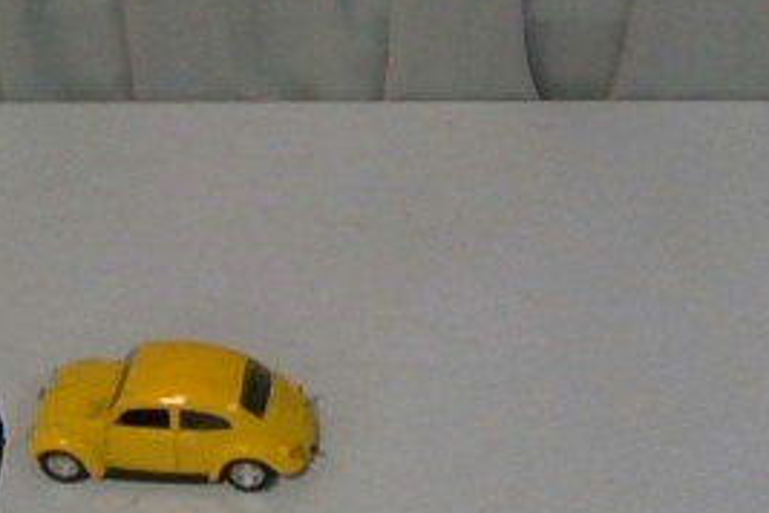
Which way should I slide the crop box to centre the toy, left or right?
Left.

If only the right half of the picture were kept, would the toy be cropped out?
Yes.

